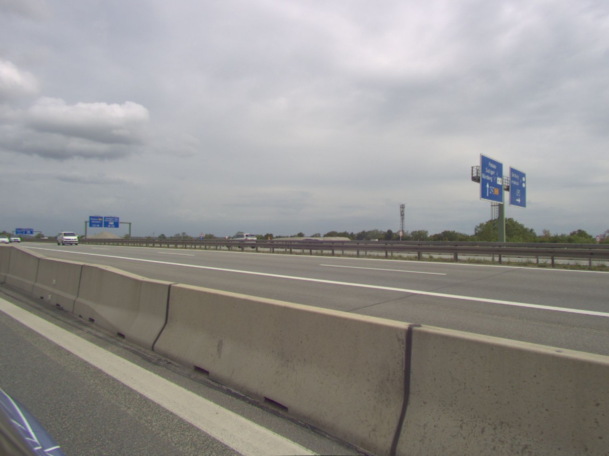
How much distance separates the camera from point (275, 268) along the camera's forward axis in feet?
52.9

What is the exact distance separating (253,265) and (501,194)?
31.3m

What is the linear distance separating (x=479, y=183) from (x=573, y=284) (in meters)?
27.3

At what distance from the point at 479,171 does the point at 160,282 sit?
103 ft

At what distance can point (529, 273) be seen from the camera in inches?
486

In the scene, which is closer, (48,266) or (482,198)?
(48,266)

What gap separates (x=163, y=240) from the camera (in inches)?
1646

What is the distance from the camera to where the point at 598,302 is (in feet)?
23.8

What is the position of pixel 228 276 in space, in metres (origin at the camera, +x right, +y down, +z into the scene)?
(-2.59, 1.64, 13.21)

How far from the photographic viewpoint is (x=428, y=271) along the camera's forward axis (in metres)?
13.6

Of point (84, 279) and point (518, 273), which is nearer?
point (84, 279)

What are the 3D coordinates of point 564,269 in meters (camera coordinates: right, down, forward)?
(9.34, 1.46, 13.23)

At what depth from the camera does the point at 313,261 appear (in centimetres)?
1961

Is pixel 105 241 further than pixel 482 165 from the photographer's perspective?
Yes

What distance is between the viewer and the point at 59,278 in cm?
838

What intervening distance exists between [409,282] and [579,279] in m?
4.92

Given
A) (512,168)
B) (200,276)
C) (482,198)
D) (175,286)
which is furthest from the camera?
(512,168)

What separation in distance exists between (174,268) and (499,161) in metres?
34.3

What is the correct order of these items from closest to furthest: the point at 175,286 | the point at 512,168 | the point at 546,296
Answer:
the point at 546,296 < the point at 175,286 < the point at 512,168

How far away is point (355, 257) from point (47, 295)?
51.5ft

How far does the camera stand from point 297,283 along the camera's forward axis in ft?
36.2

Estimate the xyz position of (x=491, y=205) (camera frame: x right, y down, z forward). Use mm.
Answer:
(20717, -2462, 41005)

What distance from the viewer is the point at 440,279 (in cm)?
1160
